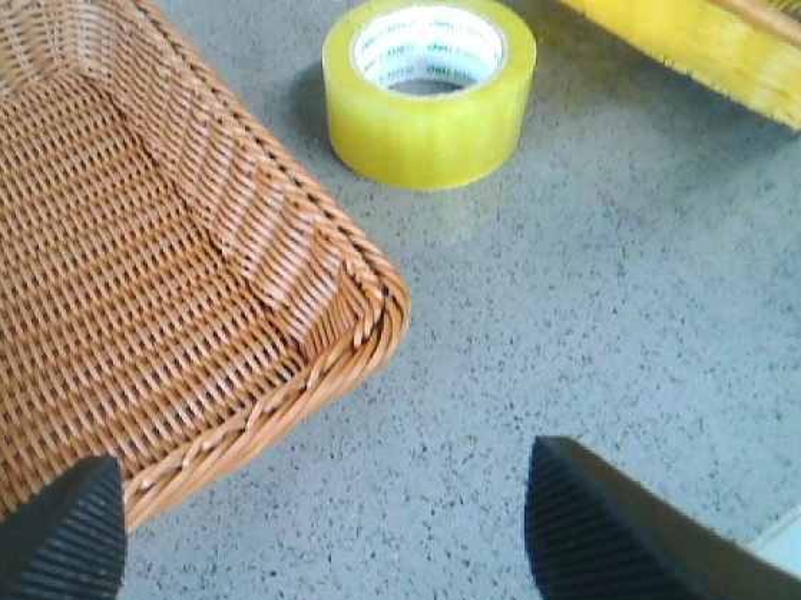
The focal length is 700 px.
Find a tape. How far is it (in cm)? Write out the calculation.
Position in the image: (407, 136)
Edges: (327, 94), (526, 94)
Size in pixels = 526 - 327 = 199 px
Actual size ≈ 10.3 cm
Depth = focal length × actual size / size in pixels = 700 × 10.3 / 199 = 36.2 cm
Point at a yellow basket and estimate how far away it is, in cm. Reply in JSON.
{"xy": [738, 46], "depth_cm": 35.6}
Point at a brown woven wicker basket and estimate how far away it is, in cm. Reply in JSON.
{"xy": [123, 279], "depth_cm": 33.9}
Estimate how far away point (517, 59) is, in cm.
36.5
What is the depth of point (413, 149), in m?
0.363
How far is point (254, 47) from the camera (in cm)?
45.9
